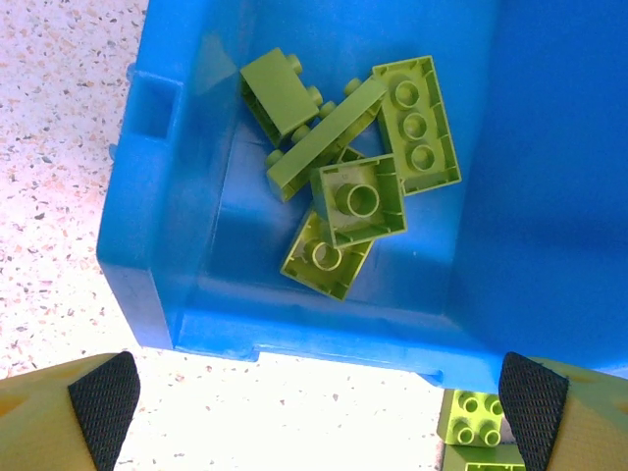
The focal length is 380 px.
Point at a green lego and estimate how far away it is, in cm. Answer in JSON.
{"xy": [413, 118], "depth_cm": 19.0}
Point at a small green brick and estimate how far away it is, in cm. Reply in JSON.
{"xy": [326, 269], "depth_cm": 17.1}
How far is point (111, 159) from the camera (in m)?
0.18
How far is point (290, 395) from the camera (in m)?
0.20
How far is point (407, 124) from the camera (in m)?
0.19
